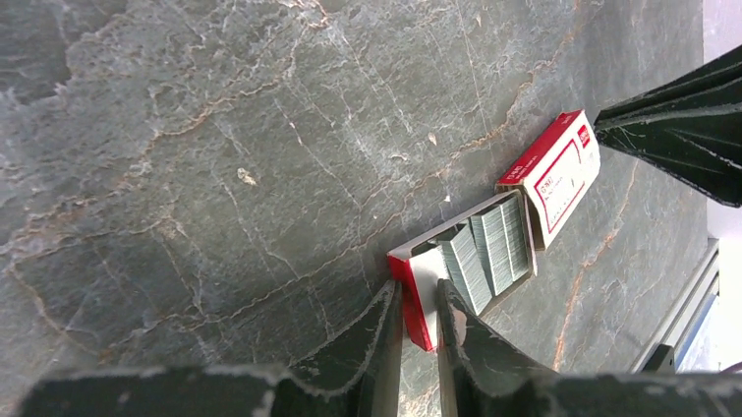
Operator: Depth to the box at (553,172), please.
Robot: about 0.191 m
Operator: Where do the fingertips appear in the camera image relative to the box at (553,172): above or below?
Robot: below
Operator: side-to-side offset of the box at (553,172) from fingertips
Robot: right 0.061 m
